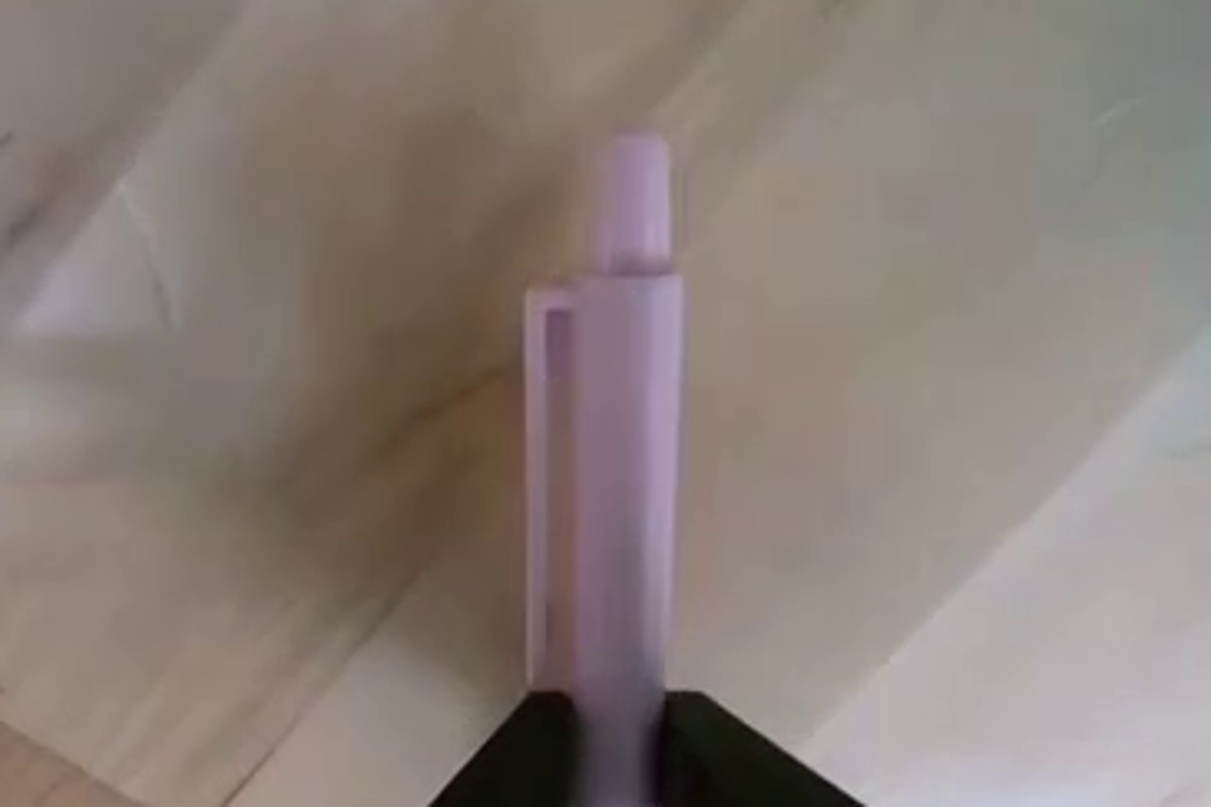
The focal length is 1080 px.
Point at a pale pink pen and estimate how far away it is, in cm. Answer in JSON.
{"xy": [607, 319], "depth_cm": 10.1}
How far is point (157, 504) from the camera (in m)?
0.104
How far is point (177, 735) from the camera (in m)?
0.113
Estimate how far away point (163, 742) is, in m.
0.113
